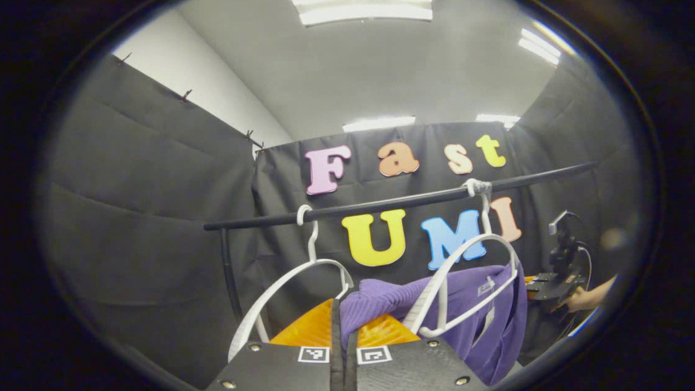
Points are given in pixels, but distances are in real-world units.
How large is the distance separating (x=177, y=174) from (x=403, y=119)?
2.806 m

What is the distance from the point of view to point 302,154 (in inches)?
46.86

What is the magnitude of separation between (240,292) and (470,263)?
1.160 m

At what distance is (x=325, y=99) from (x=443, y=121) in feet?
6.356

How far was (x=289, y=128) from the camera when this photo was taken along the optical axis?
260.8 centimetres

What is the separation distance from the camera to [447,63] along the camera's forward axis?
1.508m

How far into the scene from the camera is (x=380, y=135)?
1205 millimetres

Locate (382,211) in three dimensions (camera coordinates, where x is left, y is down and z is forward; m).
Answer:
(-0.050, 0.025, 0.278)

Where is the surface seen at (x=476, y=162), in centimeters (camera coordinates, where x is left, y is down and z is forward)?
(-83.1, -24.0, 105.8)

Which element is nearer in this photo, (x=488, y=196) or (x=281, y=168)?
(x=488, y=196)

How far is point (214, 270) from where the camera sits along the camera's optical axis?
642 millimetres

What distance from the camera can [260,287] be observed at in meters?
0.825

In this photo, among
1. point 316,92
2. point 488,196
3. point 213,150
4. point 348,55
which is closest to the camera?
point 488,196

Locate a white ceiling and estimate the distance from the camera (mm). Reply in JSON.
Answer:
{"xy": [386, 65], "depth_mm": 1620}

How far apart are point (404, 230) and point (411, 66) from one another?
6.393ft

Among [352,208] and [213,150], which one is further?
[213,150]

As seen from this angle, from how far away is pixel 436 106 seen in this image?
7.683ft

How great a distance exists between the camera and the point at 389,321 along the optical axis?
0.307 feet
